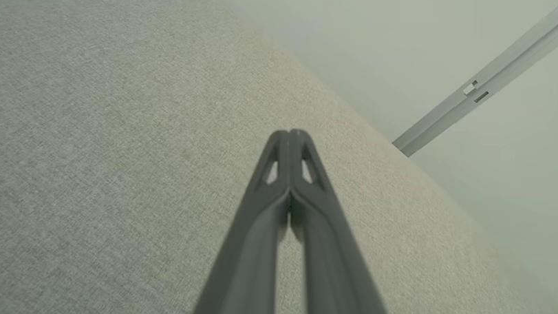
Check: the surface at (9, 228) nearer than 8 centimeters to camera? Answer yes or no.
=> no
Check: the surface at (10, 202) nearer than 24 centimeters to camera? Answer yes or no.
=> yes
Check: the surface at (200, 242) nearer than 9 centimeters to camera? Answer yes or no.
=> no
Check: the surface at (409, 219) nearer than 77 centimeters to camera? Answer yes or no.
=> yes
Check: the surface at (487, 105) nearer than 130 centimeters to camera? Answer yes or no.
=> yes
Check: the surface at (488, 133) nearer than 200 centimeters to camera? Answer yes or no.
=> yes
